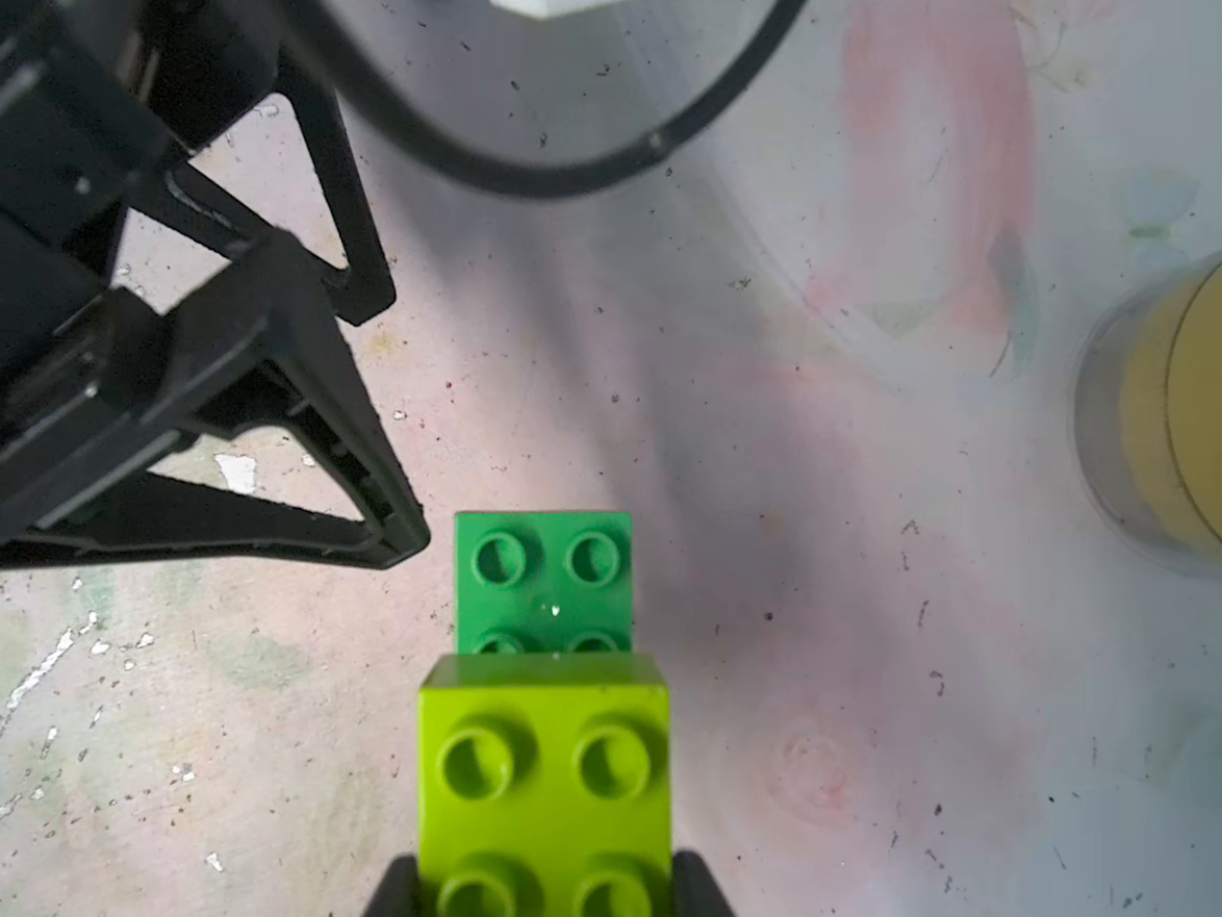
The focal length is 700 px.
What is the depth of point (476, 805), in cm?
8.1
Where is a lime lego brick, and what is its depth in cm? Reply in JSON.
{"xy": [543, 735], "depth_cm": 8.2}
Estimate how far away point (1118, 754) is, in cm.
28.2
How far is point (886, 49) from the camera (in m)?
0.284
